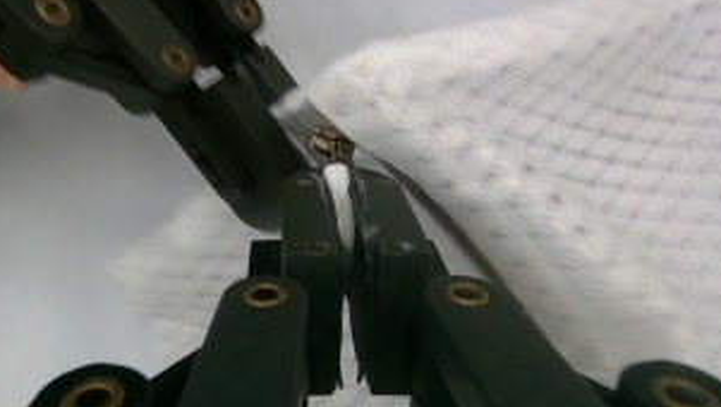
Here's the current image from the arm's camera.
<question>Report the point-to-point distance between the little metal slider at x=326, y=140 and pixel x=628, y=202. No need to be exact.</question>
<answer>9 cm</answer>
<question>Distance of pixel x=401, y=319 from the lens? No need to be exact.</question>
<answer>8 cm</answer>
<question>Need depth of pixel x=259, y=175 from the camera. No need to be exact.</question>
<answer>11 cm</answer>
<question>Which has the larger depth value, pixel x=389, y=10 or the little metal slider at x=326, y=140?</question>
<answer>Pixel x=389, y=10</answer>
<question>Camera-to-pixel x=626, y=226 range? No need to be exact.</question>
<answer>14 cm</answer>
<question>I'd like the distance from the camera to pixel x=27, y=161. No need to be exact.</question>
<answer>20 cm</answer>
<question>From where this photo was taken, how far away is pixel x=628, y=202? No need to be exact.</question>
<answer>14 cm</answer>
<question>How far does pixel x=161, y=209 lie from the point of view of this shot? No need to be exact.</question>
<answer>18 cm</answer>
